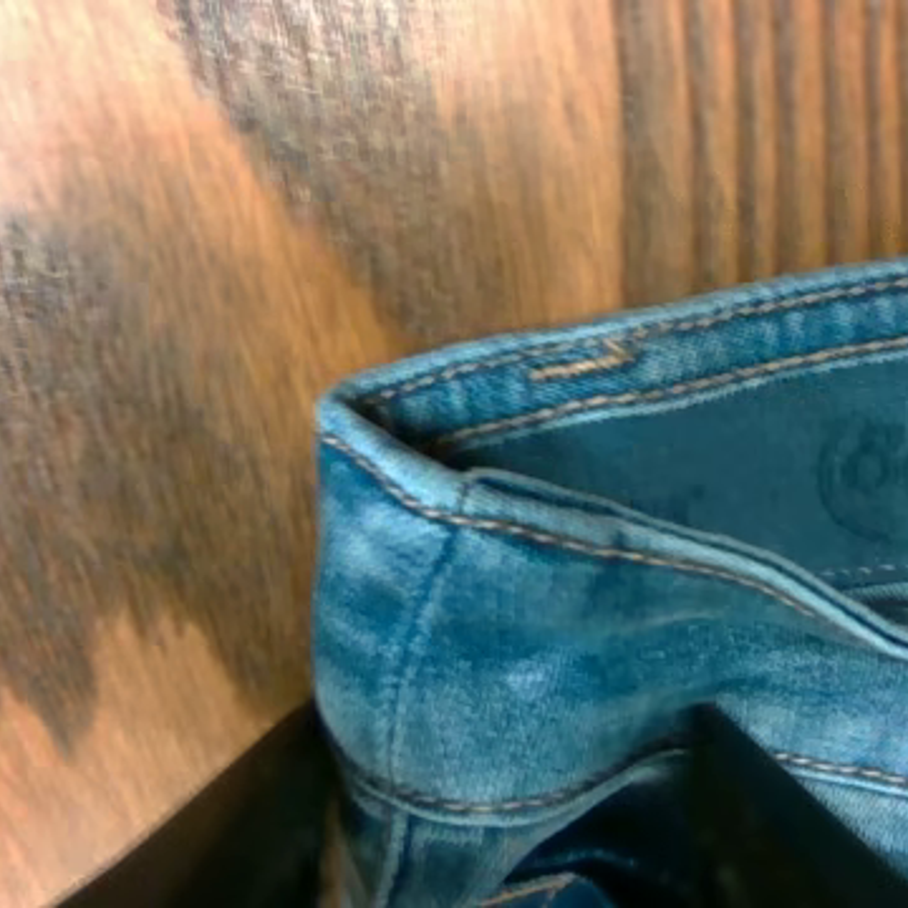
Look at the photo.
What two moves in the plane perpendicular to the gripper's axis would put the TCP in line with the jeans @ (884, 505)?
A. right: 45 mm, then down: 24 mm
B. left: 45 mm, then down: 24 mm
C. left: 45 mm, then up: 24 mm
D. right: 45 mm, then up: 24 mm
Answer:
D
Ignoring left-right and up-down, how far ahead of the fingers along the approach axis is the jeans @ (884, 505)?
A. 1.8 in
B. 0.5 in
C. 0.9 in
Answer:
B
